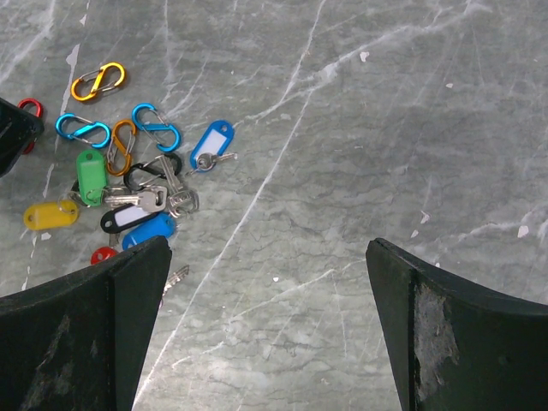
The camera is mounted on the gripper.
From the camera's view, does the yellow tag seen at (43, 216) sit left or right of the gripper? Left.
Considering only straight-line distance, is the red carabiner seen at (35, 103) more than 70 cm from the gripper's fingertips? Nope.
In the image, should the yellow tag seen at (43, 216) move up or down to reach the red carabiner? Up.
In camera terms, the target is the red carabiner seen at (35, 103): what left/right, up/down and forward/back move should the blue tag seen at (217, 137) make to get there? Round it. 17 cm to the left, 3 cm up, 1 cm forward.
